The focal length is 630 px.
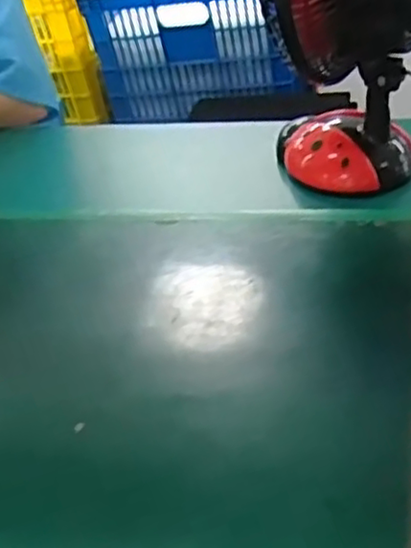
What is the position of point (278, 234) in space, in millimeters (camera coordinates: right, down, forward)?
(82, -42, 717)

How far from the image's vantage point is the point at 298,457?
18.22 inches

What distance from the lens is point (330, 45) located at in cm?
71.4

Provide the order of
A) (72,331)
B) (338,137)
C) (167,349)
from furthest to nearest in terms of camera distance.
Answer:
1. (338,137)
2. (72,331)
3. (167,349)

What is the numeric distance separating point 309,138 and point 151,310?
1.086 ft

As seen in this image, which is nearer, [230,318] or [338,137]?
[230,318]

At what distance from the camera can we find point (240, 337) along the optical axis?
60.0 cm

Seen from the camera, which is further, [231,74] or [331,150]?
[231,74]

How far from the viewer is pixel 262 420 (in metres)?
0.51

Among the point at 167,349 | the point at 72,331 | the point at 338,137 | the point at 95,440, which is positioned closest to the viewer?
the point at 95,440

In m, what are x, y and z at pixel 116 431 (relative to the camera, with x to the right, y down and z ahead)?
(-0.077, 0.136, 0.541)

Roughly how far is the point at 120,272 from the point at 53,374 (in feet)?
0.51

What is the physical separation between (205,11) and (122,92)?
0.26 m

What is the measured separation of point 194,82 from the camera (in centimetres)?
147.9

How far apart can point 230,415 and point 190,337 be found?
4.79 inches

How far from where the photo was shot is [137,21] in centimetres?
143.2

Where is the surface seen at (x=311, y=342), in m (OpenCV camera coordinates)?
(0.100, 0.064, 0.585)

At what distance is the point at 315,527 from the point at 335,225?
1.232 feet

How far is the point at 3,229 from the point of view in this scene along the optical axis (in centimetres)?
82.7

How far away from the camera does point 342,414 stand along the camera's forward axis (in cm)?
49.4

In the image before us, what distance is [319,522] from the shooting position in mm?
413

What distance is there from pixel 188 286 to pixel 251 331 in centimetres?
10.6

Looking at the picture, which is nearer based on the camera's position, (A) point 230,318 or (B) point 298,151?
(A) point 230,318
